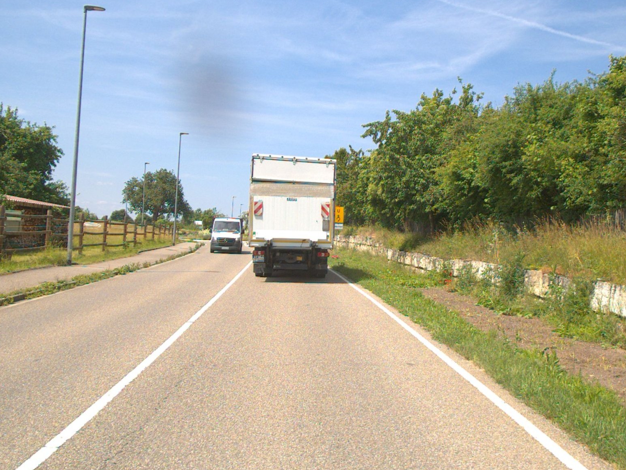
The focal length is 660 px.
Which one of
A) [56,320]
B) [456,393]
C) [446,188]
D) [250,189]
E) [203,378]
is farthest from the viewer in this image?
[446,188]

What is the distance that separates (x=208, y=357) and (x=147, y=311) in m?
4.50

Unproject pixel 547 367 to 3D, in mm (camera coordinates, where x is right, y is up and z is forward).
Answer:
(2590, -1393, 7198)

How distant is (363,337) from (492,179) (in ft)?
36.8

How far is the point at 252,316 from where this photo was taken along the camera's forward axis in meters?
12.0

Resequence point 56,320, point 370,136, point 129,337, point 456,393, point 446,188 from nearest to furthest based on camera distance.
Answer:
point 456,393
point 129,337
point 56,320
point 446,188
point 370,136

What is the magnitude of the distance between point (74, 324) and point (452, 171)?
53.2ft

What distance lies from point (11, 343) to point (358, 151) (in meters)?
44.3

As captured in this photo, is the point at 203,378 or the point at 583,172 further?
the point at 583,172

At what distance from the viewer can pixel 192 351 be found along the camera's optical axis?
27.3 ft

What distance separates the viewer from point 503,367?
7.04 m

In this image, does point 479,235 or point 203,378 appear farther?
point 479,235

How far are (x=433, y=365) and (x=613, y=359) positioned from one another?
2.77 metres

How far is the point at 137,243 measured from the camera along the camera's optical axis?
126ft

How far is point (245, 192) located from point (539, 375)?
13.1 metres

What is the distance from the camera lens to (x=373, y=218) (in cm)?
4774

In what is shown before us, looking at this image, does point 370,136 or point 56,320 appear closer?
point 56,320

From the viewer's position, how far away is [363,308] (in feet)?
44.1

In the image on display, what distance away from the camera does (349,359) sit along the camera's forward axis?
7936mm

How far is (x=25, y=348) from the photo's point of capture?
324 inches

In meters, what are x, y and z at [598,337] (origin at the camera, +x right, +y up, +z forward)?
(4.31, -1.47, 9.83)

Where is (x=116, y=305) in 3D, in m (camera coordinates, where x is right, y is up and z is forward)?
(-3.86, -1.32, 13.04)

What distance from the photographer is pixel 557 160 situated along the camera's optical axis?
1691 centimetres
